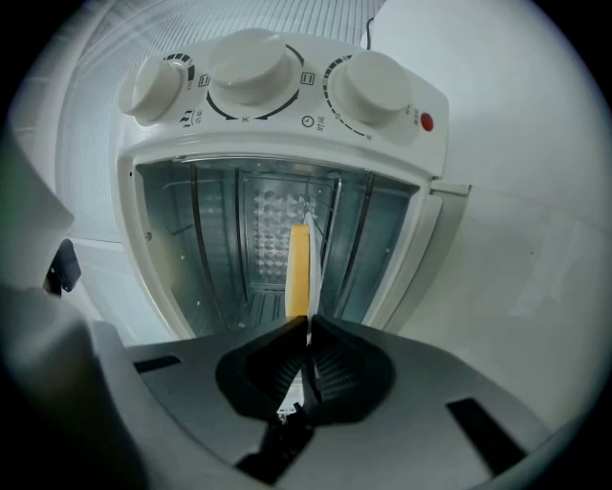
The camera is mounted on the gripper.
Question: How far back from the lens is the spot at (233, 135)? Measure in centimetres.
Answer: approximately 6.8 centimetres

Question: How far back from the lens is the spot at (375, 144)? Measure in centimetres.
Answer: approximately 7.3 centimetres

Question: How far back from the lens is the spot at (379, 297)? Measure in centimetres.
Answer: approximately 15.0 centimetres

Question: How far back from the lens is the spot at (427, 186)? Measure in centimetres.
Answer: approximately 9.5 centimetres

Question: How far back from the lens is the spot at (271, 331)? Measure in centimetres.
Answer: approximately 7.1 centimetres

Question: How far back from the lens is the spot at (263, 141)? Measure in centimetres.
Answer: approximately 7.4 centimetres

